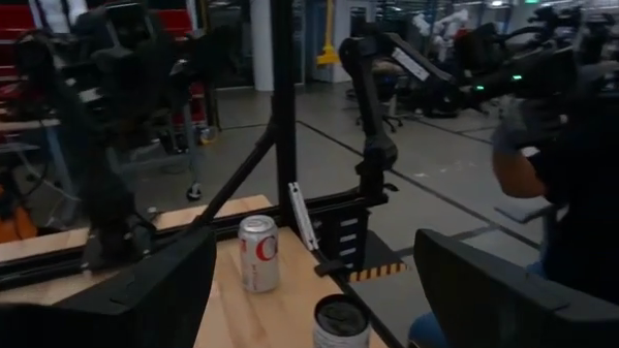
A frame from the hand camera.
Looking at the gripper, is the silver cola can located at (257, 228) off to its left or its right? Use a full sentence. With the gripper as reference, the silver cola can located at (257, 228) sits to the left.
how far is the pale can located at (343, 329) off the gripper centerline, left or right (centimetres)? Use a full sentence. The side offset from the fingertips to the pale can located at (343, 329) works out to 3.5 cm right.
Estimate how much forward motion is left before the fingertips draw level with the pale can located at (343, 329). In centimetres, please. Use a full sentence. To be level with the pale can located at (343, 329), the gripper must still advance 14.9 cm.
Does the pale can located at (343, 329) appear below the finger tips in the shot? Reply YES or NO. YES.
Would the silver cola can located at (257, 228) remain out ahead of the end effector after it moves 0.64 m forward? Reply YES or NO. NO
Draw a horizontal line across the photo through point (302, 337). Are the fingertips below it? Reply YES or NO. NO.
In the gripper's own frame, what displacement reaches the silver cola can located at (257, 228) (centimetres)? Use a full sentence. Measured from the fingertips in the gripper's frame, the silver cola can located at (257, 228) lies 6.9 cm left, 18.8 cm down and 38.7 cm forward.
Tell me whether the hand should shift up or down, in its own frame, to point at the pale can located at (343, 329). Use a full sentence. In gripper coordinates, pointing straight at the pale can located at (343, 329) requires the gripper to move down.
